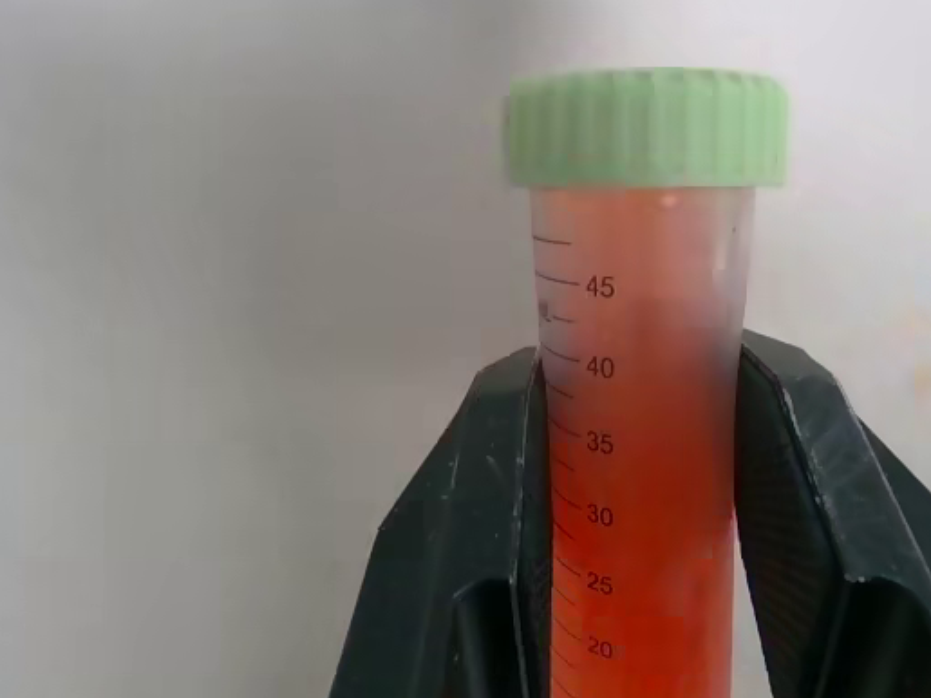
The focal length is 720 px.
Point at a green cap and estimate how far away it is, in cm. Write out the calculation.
Position in the image: (626, 127)
Endpoints: (647, 69), (647, 185)
Size in the image = 185 − 69 = 116 px
Actual size ≈ 1.1 cm
Distance = focal length × actual size / size in the image = 720 × 1.1 / 116 = 6.8 cm
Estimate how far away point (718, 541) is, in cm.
8.8
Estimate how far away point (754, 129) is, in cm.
7.4
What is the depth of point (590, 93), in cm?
7.0
